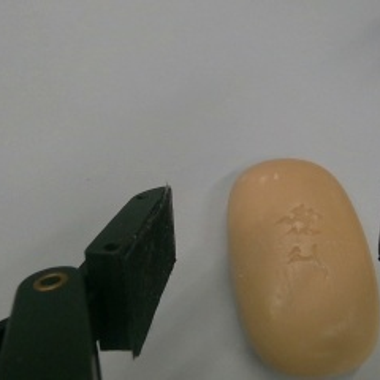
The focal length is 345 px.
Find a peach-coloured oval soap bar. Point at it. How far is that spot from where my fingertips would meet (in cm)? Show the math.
Where the fingertips would meet: at (271, 213), depth: about 11.4 cm
Peach-coloured oval soap bar: at (303, 263), depth: about 12.8 cm
Forward = object depth - fingertip depth = 12.8 - 11.4 = 1.4 cm
Right of the fingertips: about 1.3 cm
Down from the fingertips: about 2.0 cm
Straight-line distance = sqrt(forward^2 + right^2 + down^2) = sqrt(1.4^2 + 1.3^2 + 2.0^2) = 2.8 cm
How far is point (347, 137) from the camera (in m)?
0.194
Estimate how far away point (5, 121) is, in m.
0.180
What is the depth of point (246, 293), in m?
0.128
